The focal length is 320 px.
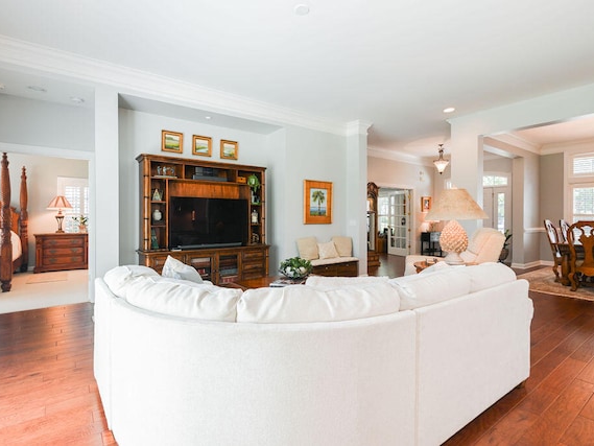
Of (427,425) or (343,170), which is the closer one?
(427,425)

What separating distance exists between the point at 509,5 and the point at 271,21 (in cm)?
195

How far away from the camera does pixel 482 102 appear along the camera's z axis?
4788 mm

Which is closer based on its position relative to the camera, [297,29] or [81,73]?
[297,29]

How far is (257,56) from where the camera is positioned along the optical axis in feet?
11.2

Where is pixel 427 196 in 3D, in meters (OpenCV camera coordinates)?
(3.81, -0.76, 9.41)

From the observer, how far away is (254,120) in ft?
15.9

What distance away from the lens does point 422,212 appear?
9218mm

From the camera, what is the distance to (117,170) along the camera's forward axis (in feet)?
11.9

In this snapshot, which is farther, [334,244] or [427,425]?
[334,244]

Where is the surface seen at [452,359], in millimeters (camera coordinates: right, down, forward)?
(755, 665, 1567)

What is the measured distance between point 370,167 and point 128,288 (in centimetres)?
705

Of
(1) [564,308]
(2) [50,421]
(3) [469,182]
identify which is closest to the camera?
(2) [50,421]

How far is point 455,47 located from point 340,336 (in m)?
3.31

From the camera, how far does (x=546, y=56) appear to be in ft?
11.3

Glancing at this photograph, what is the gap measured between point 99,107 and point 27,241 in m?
4.62

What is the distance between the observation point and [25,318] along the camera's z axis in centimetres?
362

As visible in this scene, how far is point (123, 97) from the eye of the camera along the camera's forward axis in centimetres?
388

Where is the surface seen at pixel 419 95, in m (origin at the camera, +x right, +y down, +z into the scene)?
(1.70, -1.78, 4.50)

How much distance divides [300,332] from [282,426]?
0.34 meters

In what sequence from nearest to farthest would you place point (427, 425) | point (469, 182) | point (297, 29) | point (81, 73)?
1. point (427, 425)
2. point (297, 29)
3. point (81, 73)
4. point (469, 182)

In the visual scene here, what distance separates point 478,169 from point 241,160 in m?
3.83

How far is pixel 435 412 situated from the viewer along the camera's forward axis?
59.2 inches
